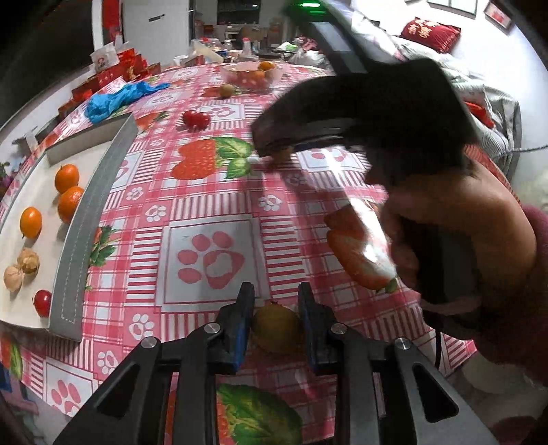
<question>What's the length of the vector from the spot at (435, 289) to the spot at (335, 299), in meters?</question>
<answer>Approx. 0.068 meters</answer>
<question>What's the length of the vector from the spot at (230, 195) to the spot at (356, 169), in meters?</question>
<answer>Approx. 0.138 meters</answer>
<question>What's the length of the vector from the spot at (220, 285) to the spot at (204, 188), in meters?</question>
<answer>Approx. 0.093 meters</answer>
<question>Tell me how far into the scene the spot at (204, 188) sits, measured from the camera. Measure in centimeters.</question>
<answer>Approx. 17.8 centimeters</answer>
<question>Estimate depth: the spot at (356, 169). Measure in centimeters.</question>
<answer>Approx. 21.3 centimeters</answer>
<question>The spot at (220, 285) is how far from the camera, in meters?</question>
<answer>Approx. 0.130 meters</answer>
